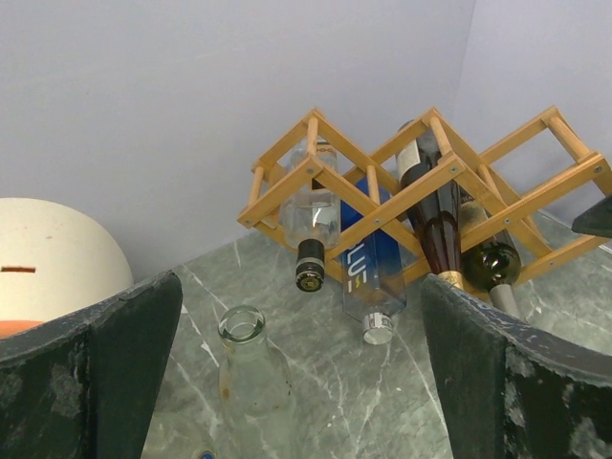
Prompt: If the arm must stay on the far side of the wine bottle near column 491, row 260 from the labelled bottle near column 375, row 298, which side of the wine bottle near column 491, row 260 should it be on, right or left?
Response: right

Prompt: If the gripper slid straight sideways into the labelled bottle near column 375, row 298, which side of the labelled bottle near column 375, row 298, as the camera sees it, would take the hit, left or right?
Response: left

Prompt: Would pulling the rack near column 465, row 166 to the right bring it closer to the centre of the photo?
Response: no

